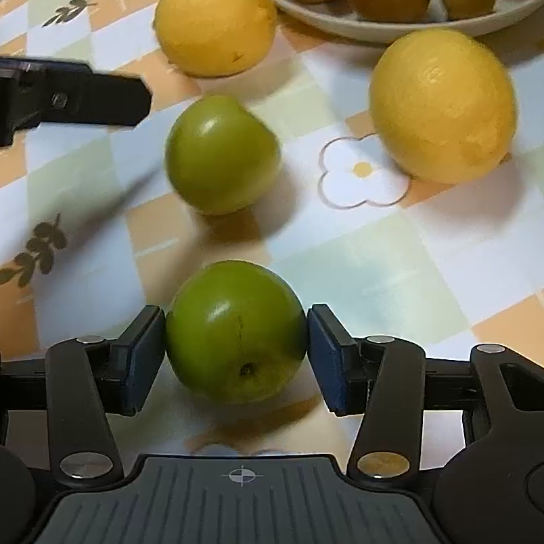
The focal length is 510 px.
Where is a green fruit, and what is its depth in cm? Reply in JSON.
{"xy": [235, 329], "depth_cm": 12.9}
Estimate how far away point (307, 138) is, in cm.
22.9
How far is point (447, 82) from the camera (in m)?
0.157
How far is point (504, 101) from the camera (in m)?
0.155
